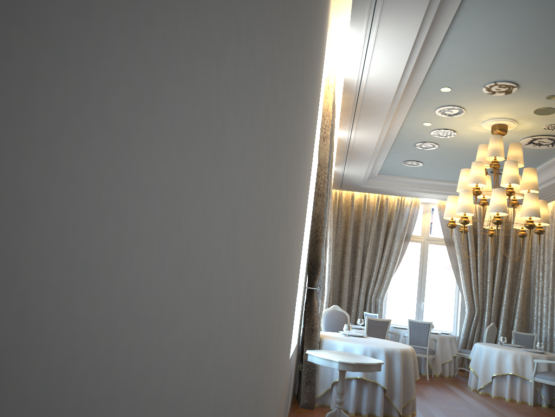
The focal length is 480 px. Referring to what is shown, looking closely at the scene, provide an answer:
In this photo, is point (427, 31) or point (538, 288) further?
point (538, 288)

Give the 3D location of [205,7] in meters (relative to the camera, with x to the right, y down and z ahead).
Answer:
(-0.11, -0.30, 0.72)

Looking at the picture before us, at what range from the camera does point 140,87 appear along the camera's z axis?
53 cm

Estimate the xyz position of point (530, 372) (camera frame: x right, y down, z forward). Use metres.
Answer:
(4.27, 2.75, 8.10)

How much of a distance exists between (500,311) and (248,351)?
38.5 ft

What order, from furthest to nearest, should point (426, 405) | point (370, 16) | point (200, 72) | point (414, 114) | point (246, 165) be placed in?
point (414, 114)
point (426, 405)
point (370, 16)
point (246, 165)
point (200, 72)

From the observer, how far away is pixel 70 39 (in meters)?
0.38

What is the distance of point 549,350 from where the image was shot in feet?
34.2

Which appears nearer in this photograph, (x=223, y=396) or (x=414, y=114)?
(x=223, y=396)

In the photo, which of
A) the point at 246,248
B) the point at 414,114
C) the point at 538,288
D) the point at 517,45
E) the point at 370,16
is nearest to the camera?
the point at 246,248

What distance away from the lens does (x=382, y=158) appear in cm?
996

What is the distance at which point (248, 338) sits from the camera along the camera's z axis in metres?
1.57

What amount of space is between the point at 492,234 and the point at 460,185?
39.6 inches

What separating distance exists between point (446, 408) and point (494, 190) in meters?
3.18

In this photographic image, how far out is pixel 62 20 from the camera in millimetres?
370

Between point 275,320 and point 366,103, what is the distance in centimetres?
484

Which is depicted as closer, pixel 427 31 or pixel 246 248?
pixel 246 248

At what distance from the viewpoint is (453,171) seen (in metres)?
10.4

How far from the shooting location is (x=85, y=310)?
1.50 ft

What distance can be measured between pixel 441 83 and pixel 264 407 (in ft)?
17.4

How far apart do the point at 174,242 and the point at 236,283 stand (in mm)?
563

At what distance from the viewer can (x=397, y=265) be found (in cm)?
1216

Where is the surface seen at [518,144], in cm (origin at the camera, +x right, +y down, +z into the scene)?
(368, -98, 734)
